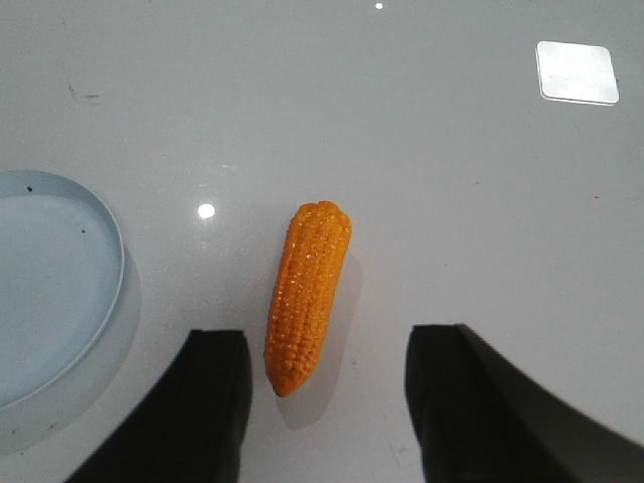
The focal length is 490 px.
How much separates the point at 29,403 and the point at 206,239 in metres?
0.157

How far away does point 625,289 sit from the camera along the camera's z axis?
0.376 metres

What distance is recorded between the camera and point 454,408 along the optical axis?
8.9 cm

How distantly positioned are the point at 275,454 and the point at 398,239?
0.178 meters

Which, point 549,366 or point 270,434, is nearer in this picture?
point 270,434

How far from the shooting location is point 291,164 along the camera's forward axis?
16.55 inches

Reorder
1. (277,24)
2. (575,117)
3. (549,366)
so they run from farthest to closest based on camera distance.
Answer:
1. (277,24)
2. (575,117)
3. (549,366)

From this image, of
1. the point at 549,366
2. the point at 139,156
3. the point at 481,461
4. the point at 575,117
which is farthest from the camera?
the point at 575,117

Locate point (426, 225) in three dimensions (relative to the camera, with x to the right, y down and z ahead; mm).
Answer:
(86, -3, 396)

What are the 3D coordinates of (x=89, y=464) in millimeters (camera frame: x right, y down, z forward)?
(-34, 35, 74)

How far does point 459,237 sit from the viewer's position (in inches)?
15.43

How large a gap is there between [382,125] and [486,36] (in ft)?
0.527

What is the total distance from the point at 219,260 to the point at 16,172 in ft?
0.593

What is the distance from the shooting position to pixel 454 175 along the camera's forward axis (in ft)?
1.379

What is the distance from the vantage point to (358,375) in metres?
0.340

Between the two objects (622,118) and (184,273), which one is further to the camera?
(622,118)

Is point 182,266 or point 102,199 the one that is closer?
point 182,266

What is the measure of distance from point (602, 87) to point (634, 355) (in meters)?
0.259

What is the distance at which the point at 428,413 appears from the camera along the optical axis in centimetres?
9.5

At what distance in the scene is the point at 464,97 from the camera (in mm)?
462

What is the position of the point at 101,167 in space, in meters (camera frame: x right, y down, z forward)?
(-0.180, -0.052, 0.413)

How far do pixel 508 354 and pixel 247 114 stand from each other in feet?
0.954

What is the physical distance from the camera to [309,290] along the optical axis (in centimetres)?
32.8
